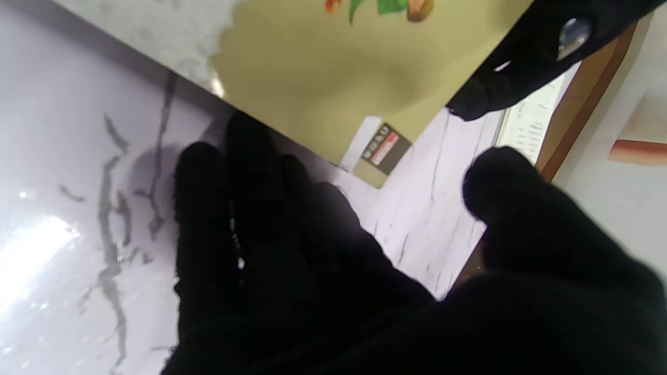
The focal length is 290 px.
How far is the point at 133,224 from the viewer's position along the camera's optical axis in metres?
0.101

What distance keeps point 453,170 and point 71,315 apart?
0.834 ft

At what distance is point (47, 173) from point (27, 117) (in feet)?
0.053

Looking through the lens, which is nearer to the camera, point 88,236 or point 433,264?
point 88,236

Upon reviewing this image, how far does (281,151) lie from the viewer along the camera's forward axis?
0.133m

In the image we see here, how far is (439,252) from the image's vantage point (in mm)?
279

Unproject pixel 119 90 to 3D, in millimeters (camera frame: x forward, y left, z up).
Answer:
(87, 65, 30)

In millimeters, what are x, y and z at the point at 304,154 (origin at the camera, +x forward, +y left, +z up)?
(143, 12, 17)

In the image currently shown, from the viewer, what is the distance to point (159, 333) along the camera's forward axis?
0.394ft

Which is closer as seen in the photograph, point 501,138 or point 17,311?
point 17,311

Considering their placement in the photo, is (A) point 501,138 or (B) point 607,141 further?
(B) point 607,141

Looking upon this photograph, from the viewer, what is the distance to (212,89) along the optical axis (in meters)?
0.102

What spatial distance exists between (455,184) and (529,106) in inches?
5.97

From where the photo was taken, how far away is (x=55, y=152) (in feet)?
0.269

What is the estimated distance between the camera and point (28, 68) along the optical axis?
0.241 ft

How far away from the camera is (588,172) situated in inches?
19.65

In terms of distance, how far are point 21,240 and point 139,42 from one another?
69mm
